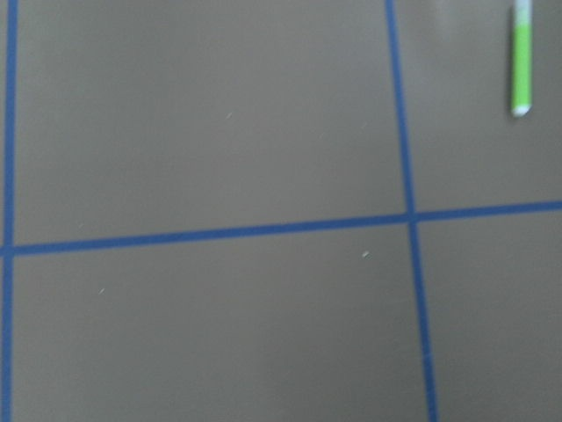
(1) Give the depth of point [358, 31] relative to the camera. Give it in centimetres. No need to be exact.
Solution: The camera is 46 centimetres from point [358, 31].
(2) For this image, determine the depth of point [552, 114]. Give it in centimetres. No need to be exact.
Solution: Roughly 46 centimetres from the viewpoint.
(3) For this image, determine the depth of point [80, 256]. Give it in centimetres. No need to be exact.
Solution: The depth is 41 centimetres.
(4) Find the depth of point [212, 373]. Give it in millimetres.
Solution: 401 millimetres or so.
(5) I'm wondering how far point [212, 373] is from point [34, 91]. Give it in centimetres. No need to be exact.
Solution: 34 centimetres or so.
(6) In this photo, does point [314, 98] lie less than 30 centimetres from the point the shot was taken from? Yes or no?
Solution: No
